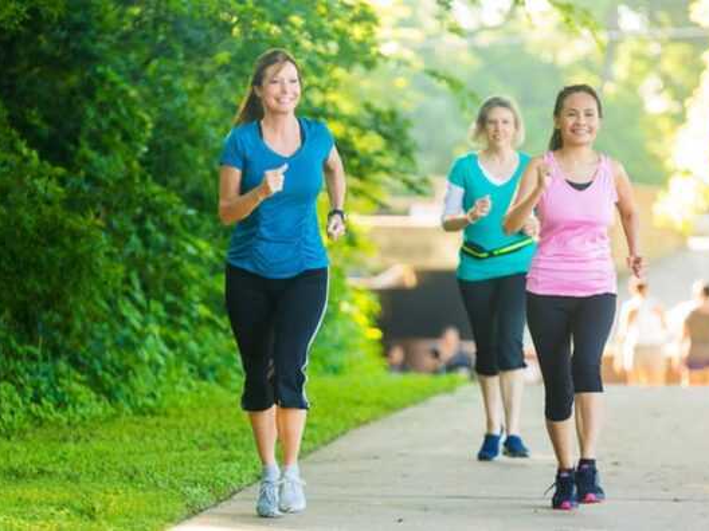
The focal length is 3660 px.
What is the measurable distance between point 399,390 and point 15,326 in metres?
6.16

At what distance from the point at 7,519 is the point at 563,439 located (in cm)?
273

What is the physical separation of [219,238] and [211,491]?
12810 mm

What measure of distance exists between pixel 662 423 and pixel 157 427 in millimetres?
3780

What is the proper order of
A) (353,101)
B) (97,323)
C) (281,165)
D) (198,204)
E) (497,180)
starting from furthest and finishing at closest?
(353,101) > (198,204) > (97,323) > (497,180) > (281,165)

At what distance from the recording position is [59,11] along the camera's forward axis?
2294 centimetres

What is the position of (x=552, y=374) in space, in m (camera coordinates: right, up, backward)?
(0.87, -0.48, -15.98)

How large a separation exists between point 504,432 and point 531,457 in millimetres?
860

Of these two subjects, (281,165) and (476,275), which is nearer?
(281,165)

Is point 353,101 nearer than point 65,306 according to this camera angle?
No

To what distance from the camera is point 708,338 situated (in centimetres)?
4006

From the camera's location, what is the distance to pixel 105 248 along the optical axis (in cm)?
2297

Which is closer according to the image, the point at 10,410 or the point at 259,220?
the point at 259,220

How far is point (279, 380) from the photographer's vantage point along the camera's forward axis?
15.4m

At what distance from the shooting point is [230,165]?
50.0 feet

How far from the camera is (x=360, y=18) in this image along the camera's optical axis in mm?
25953

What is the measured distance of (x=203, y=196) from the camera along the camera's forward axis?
2834cm

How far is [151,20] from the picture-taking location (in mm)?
25133

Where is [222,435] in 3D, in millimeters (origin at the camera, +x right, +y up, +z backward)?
(-763, -980, -21104)

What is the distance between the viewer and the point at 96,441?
20.2 metres

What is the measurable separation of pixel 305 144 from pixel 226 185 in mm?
415

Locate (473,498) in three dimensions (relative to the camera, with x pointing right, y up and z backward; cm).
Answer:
(53, -105, -1642)

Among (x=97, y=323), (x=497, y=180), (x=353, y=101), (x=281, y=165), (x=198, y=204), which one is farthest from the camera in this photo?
(x=353, y=101)
